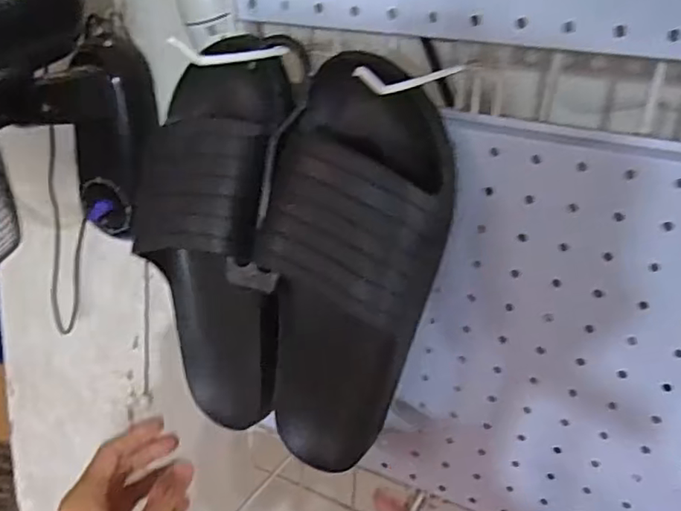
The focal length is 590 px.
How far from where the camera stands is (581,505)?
410 mm

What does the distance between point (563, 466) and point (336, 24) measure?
0.334 meters

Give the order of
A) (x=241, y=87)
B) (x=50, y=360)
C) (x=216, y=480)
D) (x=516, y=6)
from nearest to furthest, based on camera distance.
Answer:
(x=516, y=6), (x=241, y=87), (x=216, y=480), (x=50, y=360)

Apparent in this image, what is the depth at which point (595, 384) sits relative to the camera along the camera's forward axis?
1.221ft

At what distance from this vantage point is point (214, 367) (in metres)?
0.453

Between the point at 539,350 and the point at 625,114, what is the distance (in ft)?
0.789

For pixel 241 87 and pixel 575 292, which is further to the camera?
pixel 241 87

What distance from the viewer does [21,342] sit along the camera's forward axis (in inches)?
36.72

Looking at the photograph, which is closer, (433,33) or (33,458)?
(433,33)

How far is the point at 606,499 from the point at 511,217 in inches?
8.30

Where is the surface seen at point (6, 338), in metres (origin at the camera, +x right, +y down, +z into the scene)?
(-0.529, 0.131, 0.939)

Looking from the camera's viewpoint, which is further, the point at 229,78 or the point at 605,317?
the point at 229,78

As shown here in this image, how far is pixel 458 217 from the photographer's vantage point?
14.74 inches

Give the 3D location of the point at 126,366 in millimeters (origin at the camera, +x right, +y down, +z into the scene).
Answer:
(-311, 161, 857)

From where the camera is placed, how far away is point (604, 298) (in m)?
0.351

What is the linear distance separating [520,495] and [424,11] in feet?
1.128

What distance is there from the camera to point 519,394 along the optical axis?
0.402m

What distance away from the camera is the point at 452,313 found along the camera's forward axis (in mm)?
401

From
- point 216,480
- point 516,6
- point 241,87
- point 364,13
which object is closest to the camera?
point 516,6

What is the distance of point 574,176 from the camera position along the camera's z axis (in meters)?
0.332

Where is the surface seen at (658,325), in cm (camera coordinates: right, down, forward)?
(18.7, 4.1, 34.0)

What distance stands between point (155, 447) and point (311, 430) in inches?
5.57

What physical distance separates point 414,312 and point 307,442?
12.5cm
